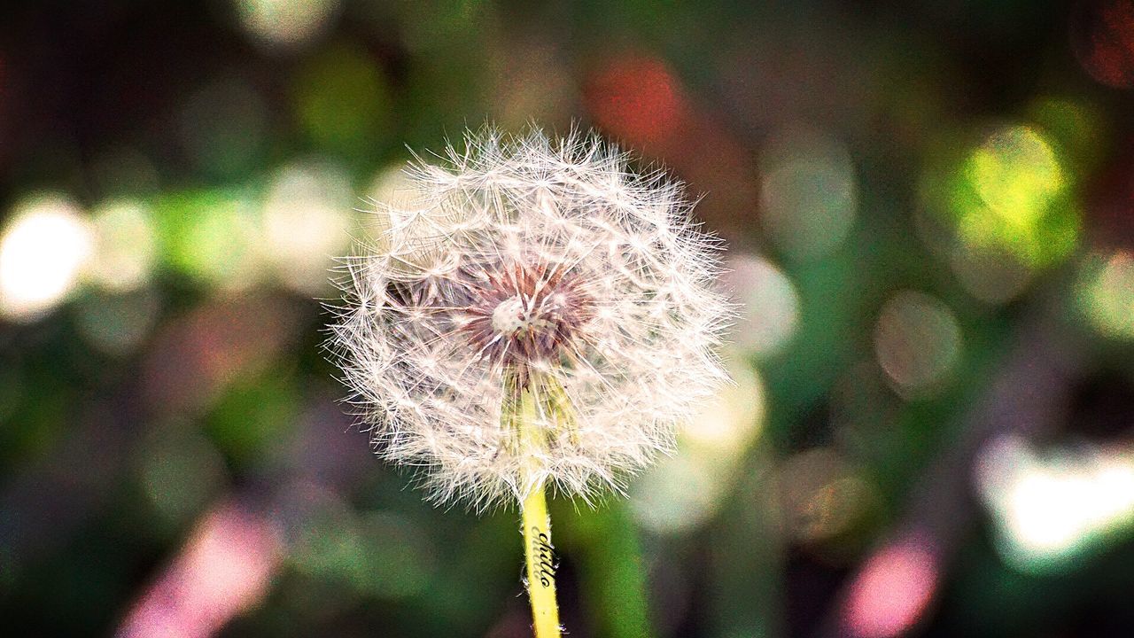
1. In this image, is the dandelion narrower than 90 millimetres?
Yes.
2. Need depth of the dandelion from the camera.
111 millimetres.
